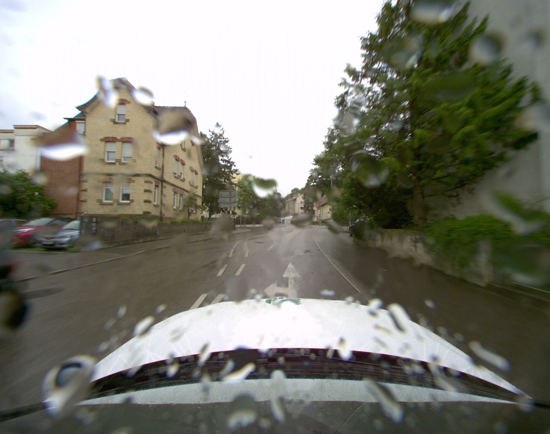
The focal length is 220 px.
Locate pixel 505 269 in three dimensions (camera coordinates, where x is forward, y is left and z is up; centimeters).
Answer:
(410, -448, -101)

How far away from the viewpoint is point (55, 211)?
16340 mm

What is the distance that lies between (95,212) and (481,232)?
21.2 m

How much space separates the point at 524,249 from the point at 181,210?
2252cm

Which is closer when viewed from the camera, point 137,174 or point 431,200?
point 431,200

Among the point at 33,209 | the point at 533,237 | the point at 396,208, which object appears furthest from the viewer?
the point at 33,209

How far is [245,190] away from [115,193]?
105ft

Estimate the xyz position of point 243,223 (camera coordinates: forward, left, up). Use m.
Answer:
(44.87, 6.49, -1.42)

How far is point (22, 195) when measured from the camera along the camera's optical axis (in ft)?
46.5

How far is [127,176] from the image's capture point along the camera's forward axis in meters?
16.4

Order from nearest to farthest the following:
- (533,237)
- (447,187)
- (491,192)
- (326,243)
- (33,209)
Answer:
(533,237)
(491,192)
(447,187)
(326,243)
(33,209)

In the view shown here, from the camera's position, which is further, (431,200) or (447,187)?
(447,187)

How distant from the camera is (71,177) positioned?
16.5 m

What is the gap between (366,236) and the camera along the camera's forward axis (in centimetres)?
1121

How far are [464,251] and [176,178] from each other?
21461mm

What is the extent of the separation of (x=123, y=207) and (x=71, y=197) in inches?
153

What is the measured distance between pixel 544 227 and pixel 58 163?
25.1 m

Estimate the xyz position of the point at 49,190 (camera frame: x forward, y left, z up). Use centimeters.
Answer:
(1641, 1663, 191)

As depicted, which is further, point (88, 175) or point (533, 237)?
point (88, 175)

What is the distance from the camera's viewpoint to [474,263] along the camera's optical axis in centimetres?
447

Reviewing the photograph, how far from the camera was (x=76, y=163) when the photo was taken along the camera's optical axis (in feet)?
54.1

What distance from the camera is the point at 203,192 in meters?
32.2

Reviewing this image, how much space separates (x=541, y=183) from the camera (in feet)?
15.2
